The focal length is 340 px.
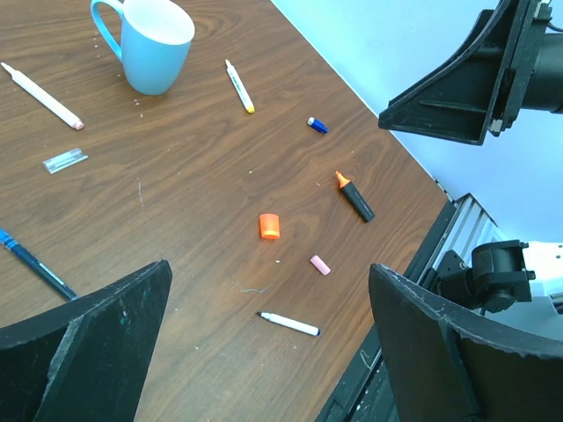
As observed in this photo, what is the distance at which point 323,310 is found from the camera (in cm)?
46.1

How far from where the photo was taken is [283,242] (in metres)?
0.48

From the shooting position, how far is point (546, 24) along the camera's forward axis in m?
0.23

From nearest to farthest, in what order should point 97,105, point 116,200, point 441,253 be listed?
point 116,200, point 97,105, point 441,253

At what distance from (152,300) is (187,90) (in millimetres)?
463

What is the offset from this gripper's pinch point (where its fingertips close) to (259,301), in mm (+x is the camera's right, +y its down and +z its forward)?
(-26, 84, 275)

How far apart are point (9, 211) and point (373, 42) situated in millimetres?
707

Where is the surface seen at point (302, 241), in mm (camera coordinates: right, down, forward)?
(22, 40, 496)

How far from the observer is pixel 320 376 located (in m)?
0.42

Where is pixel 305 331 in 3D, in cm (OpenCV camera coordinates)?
(2.3, 14.7, 42.9)

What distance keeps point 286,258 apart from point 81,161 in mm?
278

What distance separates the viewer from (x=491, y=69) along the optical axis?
0.24m

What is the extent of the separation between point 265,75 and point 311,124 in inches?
4.96

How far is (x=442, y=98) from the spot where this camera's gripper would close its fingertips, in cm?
20.0

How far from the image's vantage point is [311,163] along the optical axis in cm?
57.8

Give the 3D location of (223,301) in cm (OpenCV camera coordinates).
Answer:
(-7.4, 10.3, 40.2)

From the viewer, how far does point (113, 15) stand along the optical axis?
514 mm

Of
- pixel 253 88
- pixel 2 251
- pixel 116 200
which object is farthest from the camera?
pixel 253 88

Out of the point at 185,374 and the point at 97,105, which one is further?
the point at 97,105

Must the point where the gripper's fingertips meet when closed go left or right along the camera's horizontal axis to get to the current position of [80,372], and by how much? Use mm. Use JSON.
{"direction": "left", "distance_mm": 42}

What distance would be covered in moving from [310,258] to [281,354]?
14.0cm

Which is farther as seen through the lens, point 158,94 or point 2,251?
point 158,94

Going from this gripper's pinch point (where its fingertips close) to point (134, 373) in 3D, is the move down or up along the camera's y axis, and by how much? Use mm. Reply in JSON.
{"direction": "down", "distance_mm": 28}

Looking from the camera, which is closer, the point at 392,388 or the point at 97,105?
the point at 392,388

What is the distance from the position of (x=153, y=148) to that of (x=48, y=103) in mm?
125

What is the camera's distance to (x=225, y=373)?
0.37 meters

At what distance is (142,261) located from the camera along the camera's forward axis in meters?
0.38
